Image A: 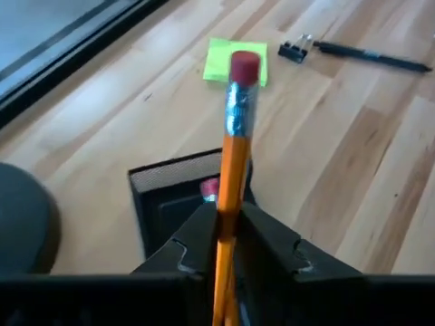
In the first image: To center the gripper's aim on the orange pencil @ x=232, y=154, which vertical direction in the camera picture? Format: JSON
{"result": "up"}
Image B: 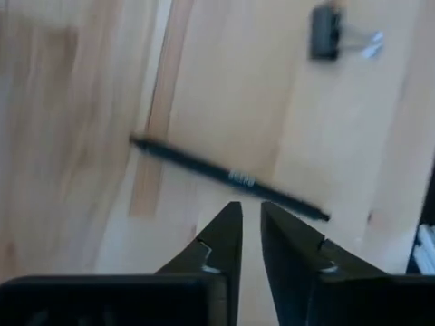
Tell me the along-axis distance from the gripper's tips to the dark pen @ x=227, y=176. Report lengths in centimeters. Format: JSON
{"result_cm": 8.3}
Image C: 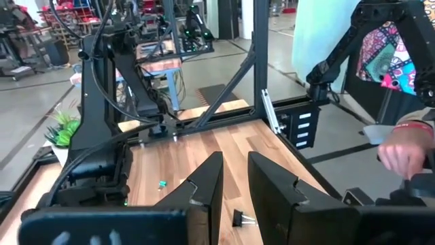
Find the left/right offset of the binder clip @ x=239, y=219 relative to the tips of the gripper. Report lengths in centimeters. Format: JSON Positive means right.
{"right_cm": 3.1}
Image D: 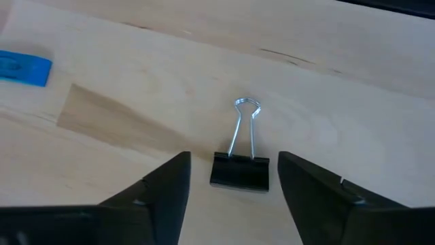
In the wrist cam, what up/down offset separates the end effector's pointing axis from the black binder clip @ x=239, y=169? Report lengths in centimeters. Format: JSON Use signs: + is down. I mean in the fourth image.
{"down_cm": 1.5}
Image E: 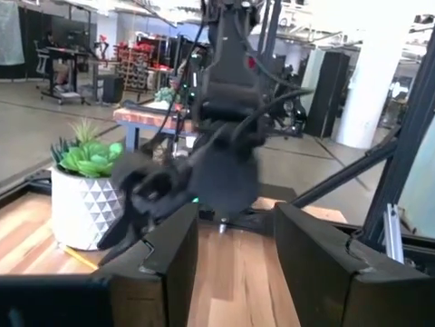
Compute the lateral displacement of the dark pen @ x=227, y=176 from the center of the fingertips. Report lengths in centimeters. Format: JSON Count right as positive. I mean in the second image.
{"right_cm": -1.1}
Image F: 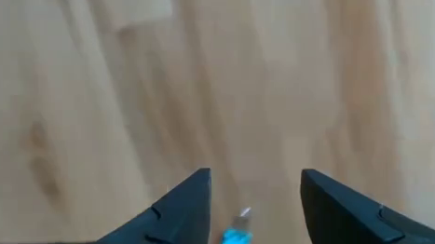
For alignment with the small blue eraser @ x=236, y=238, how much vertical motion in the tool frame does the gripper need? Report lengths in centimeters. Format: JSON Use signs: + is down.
{"down_cm": 7.9}
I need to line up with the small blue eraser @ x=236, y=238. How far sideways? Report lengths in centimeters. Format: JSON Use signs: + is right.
{"right_cm": -0.8}
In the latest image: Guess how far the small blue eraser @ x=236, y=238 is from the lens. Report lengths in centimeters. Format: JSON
{"result_cm": 19.5}
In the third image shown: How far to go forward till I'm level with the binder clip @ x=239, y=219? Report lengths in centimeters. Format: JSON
{"result_cm": 25.9}
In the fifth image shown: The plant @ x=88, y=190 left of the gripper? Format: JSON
{"result": true}
